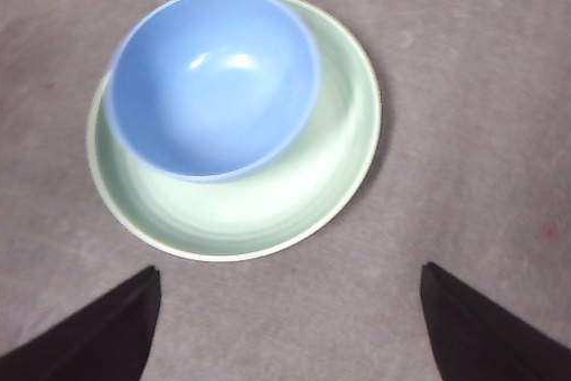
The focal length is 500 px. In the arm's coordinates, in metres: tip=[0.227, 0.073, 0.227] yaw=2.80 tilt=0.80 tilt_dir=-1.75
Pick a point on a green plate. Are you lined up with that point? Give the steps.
Green plate: pixel (250, 216)
Where the gripper would land if lowered vertically: (343, 344)
Gap right in the picture ~ -0.060 m
Gap up in the picture ~ 0.082 m
Picture right, in the arm's axes = (cos(yaw), sin(yaw)) = (cos(2.80), sin(2.80)) = (-0.942, 0.335)
Picture up, in the arm's axes = (-sin(yaw), cos(yaw)) = (-0.335, -0.942)
Move = gap right * picture right + gap up * picture up = -0.060 * (-0.942, 0.335) + 0.082 * (-0.335, -0.942) = (0.029, -0.097) m
Goal = tip + move = (0.227, 0.073) + (0.029, -0.097) = (0.256, -0.024) m
Length of the move = sqrt(0.029**2 + (-0.097)**2) = 0.101 m
Lined up (within 0.02 m)? 0.101 >= 0.02, so no
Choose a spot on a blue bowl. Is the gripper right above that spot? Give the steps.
Blue bowl: pixel (215, 76)
Where the gripper would land if lowered vertically: (343, 344)
Gap right in the picture ~ -0.090 m
Gap up in the picture ~ 0.193 m
Picture right, in the arm's axes = (cos(yaw), sin(yaw)) = (cos(2.80), sin(2.80)) = (-0.942, 0.335)
Picture up, in the arm's axes = (-sin(yaw), cos(yaw)) = (-0.335, -0.942)
Move = gap right * picture right + gap up * picture up = -0.090 * (-0.942, 0.335) + 0.193 * (-0.335, -0.942) = (0.020, -0.212) m
Goal = tip + move = (0.227, 0.073) + (0.020, -0.212) = (0.247, -0.139) m
Length of the move = sqrt(0.020**2 + (-0.212)**2) = 0.213 m
Lined up (within 0.02 m)? 0.213 >= 0.02, so no
